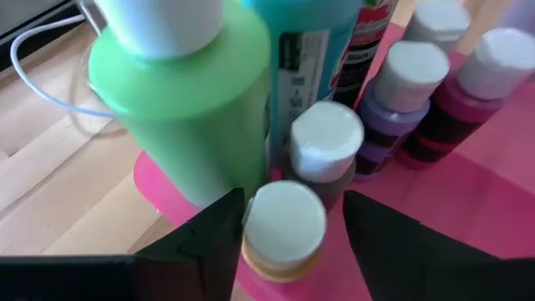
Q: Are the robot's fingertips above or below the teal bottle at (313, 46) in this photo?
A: Below
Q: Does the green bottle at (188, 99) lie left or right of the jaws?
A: Left
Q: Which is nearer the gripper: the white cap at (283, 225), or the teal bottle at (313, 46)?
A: The white cap
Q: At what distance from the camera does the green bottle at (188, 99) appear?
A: 6.2 centimetres
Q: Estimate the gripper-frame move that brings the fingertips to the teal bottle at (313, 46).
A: 0.6 centimetres right / 5.8 centimetres up / 1.2 centimetres forward
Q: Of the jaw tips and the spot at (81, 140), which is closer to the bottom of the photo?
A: The jaw tips
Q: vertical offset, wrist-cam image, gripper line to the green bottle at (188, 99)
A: 4.6 centimetres up
